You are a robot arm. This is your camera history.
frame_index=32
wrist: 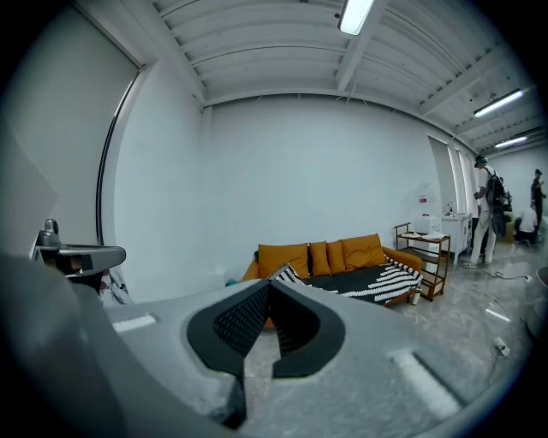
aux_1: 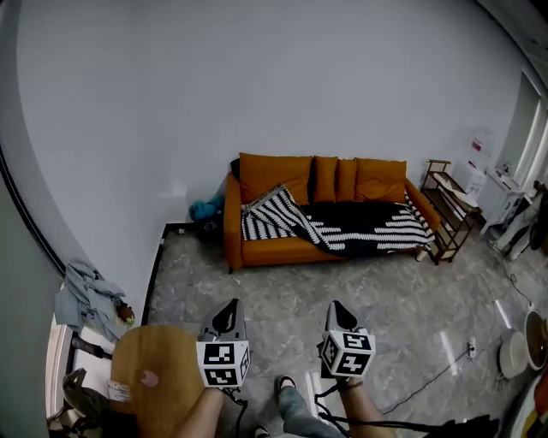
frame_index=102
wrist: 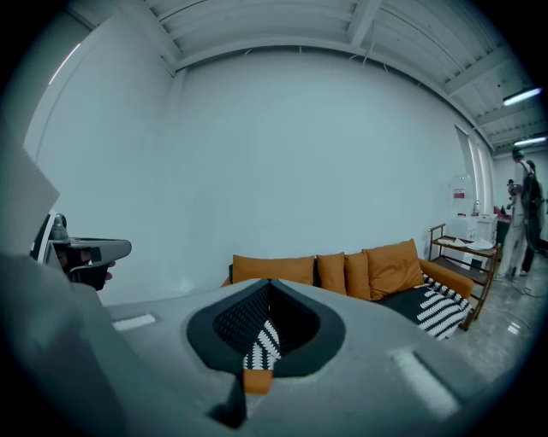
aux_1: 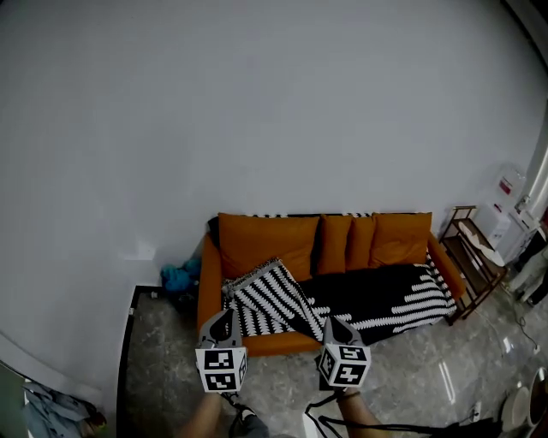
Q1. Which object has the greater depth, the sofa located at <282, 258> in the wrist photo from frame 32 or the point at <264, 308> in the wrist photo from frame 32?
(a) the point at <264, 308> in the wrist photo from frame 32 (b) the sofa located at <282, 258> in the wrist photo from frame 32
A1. (b)

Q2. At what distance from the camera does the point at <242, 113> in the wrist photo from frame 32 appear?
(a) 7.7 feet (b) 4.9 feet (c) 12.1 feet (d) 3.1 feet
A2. (b)

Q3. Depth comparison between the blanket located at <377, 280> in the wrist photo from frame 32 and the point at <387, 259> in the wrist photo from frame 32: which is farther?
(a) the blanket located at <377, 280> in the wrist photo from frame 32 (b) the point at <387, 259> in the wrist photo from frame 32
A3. (b)

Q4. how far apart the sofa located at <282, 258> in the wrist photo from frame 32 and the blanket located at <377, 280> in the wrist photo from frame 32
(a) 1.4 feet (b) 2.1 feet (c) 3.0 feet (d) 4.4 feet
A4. (c)

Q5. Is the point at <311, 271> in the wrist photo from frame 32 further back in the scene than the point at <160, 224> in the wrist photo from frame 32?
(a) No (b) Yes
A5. (b)

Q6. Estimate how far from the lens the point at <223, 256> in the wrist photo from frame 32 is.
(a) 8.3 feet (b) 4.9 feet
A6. (b)

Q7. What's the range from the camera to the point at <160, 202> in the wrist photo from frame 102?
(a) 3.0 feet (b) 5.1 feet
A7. (a)

